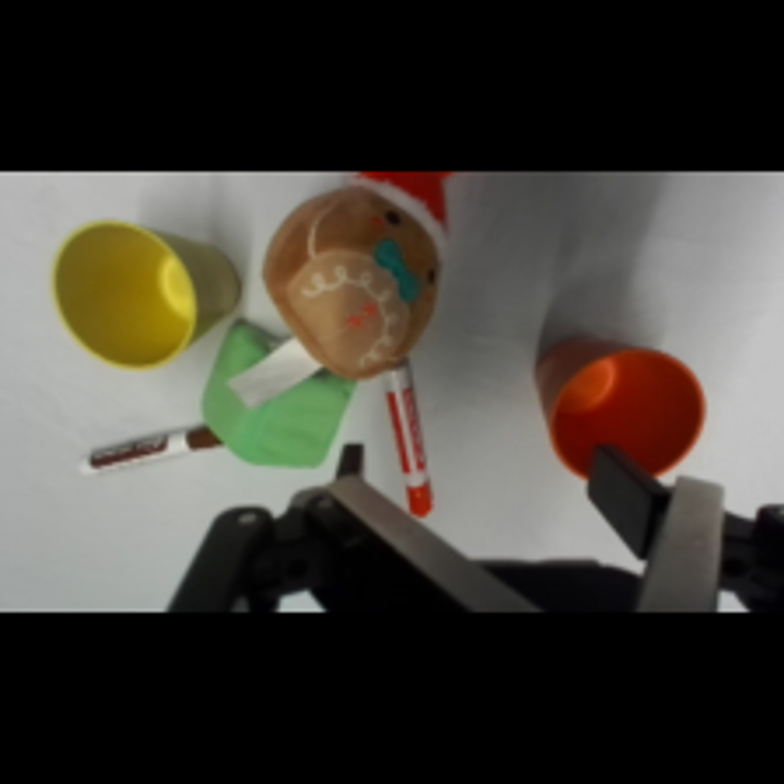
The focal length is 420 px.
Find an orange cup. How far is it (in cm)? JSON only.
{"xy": [628, 411], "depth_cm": 27.4}
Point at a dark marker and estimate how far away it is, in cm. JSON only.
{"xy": [148, 453], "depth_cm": 32.1}
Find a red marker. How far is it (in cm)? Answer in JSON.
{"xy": [407, 442], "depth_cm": 30.3}
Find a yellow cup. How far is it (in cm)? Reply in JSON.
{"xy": [138, 292], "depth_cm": 27.6}
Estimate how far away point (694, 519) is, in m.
0.094
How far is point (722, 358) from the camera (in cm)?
28.2
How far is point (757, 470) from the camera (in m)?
0.305
